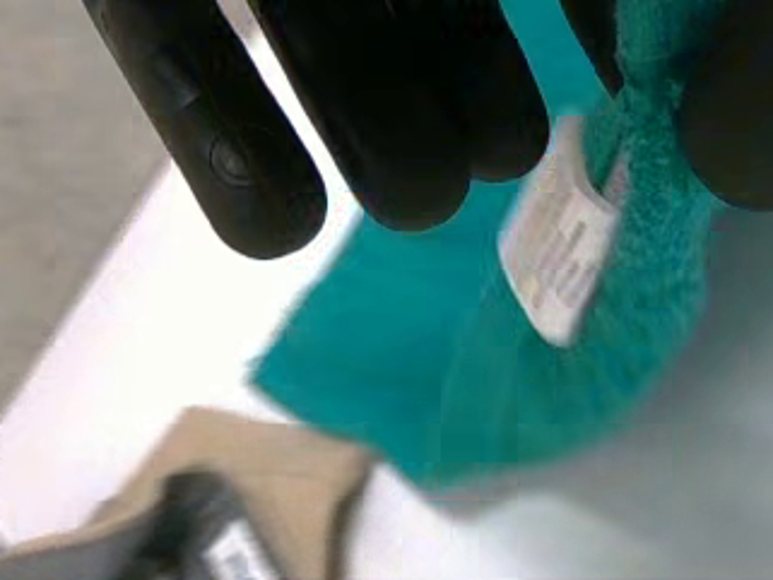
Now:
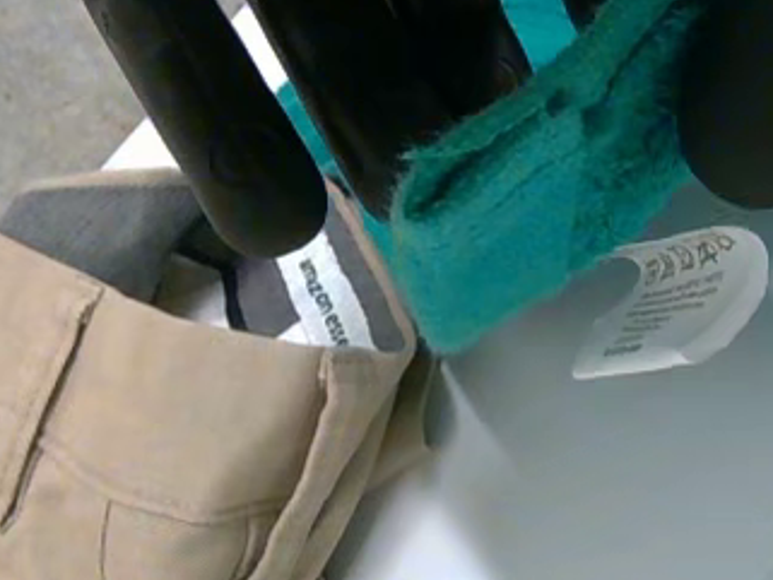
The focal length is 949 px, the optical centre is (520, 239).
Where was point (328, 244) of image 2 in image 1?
[248, 540]
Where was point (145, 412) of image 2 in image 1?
out of view
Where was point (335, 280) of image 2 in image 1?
[258, 574]
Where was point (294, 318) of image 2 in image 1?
out of view
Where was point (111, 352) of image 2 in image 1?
out of view
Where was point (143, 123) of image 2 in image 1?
[53, 346]
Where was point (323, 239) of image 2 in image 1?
[243, 536]
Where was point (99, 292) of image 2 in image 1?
out of view
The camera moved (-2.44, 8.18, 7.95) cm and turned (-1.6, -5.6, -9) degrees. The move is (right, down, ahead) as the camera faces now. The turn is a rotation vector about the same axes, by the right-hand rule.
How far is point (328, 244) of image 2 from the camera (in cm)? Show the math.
Match in image 1: (248, 540)
Lens distortion: small
Corrected for the turn = (248, 540) rotated by (1.6, 5.6, 9) degrees = (307, 467)
Parallax in y = 467 - 244 = 223 px
Pixels from centre = 467 - 239 = 228 px
Depth = (focal length * move down - pixels from centre * move ahead) / parallax = (949 * 8.18 - 228 * 7.95) / 223 = (7762.82 - 1812.6) / 223 = 5950.22 / 223 = 26.7 cm
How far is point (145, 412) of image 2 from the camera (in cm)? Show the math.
Match in image 1: out of view, so can't triangulate
Depth by eye ~ 19.4 cm
